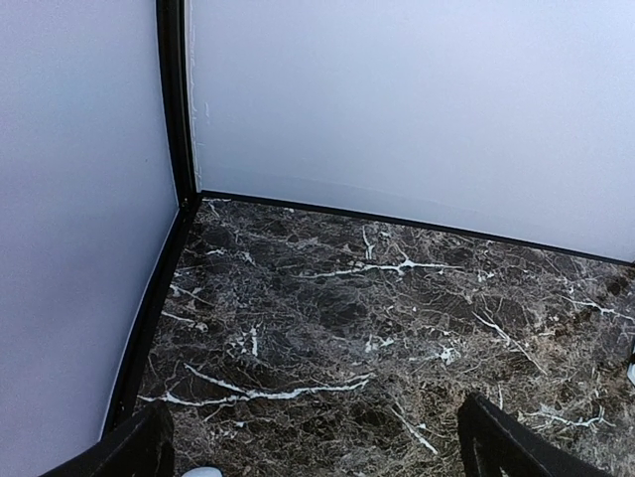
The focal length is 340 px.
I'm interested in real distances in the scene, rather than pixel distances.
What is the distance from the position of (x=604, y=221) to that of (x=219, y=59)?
0.850m

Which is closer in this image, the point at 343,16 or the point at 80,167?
the point at 80,167

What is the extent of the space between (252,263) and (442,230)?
13.82 inches

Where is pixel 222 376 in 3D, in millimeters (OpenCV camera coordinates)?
(-103, 163, 378)

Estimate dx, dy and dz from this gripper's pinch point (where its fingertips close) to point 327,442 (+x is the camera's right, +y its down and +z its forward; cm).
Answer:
(1.9, 17.7, 25.0)

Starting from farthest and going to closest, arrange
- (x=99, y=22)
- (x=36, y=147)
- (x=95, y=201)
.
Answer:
1. (x=95, y=201)
2. (x=99, y=22)
3. (x=36, y=147)

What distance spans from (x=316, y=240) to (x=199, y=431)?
32.9 centimetres

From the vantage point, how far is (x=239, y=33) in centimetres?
39.6

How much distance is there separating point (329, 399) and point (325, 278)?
0.587 ft

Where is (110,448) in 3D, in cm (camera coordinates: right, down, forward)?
(-4.7, 4.9, 6.1)

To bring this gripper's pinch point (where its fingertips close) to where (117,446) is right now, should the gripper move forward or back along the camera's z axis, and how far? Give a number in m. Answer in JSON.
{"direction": "back", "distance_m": 0.030}

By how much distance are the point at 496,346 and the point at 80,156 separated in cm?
58.8

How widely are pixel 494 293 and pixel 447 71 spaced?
36.5cm

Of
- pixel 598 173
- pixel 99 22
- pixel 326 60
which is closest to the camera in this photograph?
pixel 99 22

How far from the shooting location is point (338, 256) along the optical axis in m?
0.525

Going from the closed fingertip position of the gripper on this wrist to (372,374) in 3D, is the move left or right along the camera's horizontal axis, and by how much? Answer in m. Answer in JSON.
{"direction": "right", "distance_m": 0.078}

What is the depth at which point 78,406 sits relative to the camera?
28.1 centimetres

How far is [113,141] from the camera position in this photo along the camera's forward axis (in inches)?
12.82

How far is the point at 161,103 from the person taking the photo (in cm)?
43.4

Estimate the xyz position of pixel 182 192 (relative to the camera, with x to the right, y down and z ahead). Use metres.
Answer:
(-0.226, -0.085, 0.576)

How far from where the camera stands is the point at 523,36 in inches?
13.83

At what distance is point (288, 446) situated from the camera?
1.096 ft

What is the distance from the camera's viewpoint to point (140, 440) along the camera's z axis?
7.2cm

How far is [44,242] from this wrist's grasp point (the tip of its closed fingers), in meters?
0.270

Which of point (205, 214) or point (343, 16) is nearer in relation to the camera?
point (343, 16)

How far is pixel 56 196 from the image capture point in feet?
0.783
